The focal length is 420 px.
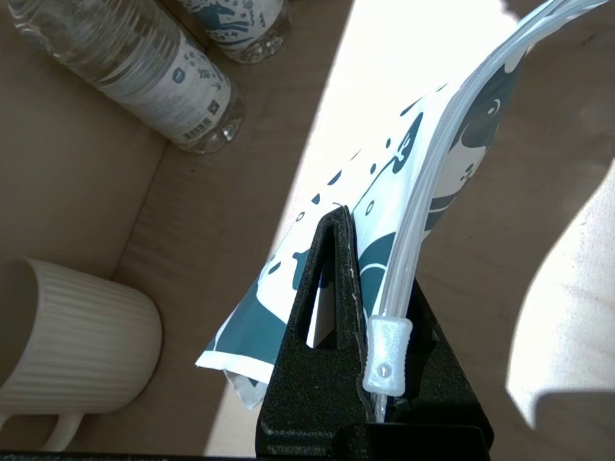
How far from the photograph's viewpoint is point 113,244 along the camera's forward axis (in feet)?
1.179

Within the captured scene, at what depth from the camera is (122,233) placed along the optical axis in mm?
365

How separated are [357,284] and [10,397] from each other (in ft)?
0.756

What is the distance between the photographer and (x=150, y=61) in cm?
27.5

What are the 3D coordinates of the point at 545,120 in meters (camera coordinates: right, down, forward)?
(0.133, -0.061, 0.234)

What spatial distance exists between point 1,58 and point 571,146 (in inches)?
13.81

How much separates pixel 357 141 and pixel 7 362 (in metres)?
0.273

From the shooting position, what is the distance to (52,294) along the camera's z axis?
0.244 m

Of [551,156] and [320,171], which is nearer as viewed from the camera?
[551,156]

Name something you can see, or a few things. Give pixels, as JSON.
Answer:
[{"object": "bag", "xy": [346, 190]}]

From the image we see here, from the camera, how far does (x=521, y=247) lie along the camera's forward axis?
218mm

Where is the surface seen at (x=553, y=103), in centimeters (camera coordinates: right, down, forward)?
(13.8, -7.2, 23.6)

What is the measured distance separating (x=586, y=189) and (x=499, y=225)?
0.149 ft

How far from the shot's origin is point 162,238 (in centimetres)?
34.9

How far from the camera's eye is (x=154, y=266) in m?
0.342

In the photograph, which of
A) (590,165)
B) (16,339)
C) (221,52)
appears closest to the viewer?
(590,165)

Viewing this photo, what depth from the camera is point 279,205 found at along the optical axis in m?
0.303

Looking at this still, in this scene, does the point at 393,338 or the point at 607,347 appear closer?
the point at 393,338
